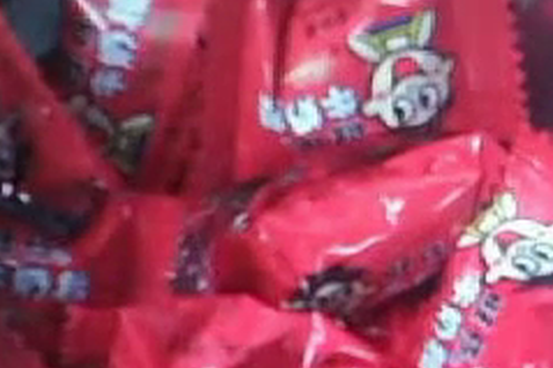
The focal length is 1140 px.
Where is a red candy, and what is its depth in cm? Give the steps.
Position in the image: (352, 72)
Edge pixels: (207, 87), (515, 35)
Size in the image = √((515 − 207)² + (87 − 35)²) = 312 px
Actual size ≈ 3.8 cm
Depth = focal length × actual size / size in the image = 1140 × 3.8 / 312 = 13.9 cm
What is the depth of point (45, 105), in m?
0.127
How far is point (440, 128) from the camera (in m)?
0.145
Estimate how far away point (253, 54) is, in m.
0.137
